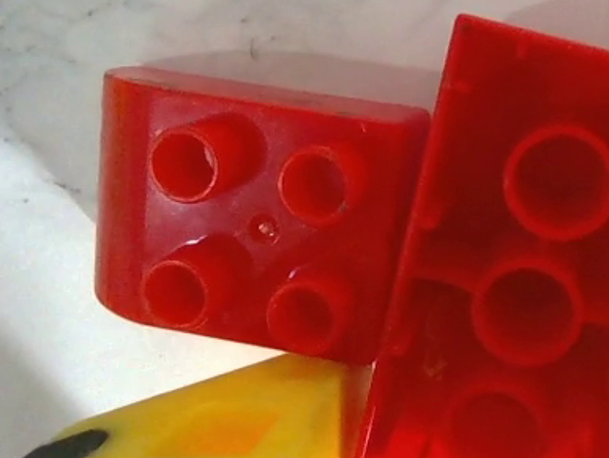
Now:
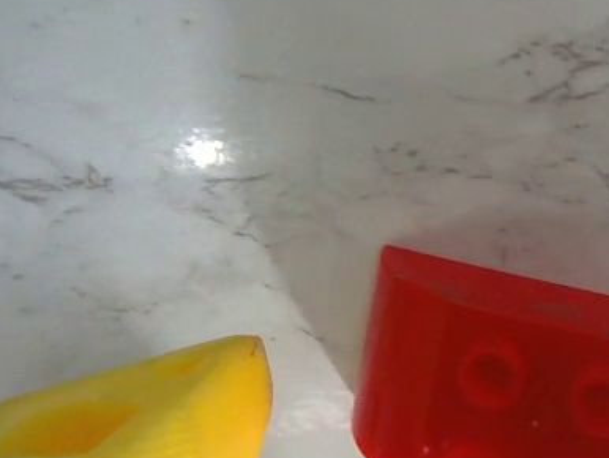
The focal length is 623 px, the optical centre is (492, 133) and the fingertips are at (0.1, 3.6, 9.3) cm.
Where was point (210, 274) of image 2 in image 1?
out of view
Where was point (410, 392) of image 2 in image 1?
[123, 204]
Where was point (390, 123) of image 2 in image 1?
out of view
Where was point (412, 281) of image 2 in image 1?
[116, 73]
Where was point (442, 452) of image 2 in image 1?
[152, 263]
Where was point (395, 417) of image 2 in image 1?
[110, 238]
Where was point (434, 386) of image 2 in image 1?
[141, 187]
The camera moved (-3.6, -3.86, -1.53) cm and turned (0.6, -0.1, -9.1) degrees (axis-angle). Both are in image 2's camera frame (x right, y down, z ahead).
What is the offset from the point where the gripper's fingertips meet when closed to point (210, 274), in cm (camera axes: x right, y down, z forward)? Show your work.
Same point in image 1: out of view, so can't triangulate
Depth by eye ≈ 11.6 cm
Right of the camera = (x - centre x) · depth / focal length = (210 - 492) · 11.6 / 623 = -5.3 cm
Down from the camera = (y - centre y) · depth / focal length = (274 - 133) · 11.6 / 623 = 2.6 cm
From the fingertips = (right, down, depth) - fingertips = (-5.3, 2.6, 11.6) - (0.1, 3.6, 9.3) = (-5.4, -1.0, 2.3) cm
Is that point where the fingertips would close? no
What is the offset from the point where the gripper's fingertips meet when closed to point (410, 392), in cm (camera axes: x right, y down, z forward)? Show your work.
Same point in image 1: (123, 204)
Lens distortion: small
Corrected for the turn = (123, 204) rotated by (-0.6, 0.1, 9.1) degrees = (117, 151)
Disparity in x = 117 - 410 = -293 px
Pixels from centre = 117 - 492 = -375 px
Depth = (focal length · move right - pixels from centre · move ahead) / disparity = (623 · (-3.6) - (-375) · (-1.53)) / (-293) = (-2242.8 - 573.75) / (-293) = -2816.55 / (-293) = 9.6 cm
Right of the camera = (x - centre x) · depth / focal length = (410 - 492) · 9.6 / 623 = -1.3 cm
Down from the camera = (y - centre y) · depth / focal length = (392 - 133) · 9.6 / 623 = 4.0 cm
From the fingertips = (right, down, depth) - fingertips = (-1.3, 4.0, 9.6) - (0.1, 3.6, 9.3) = (-1.4, 0.4, 0.3) cm
Is that point where the fingertips would close? yes
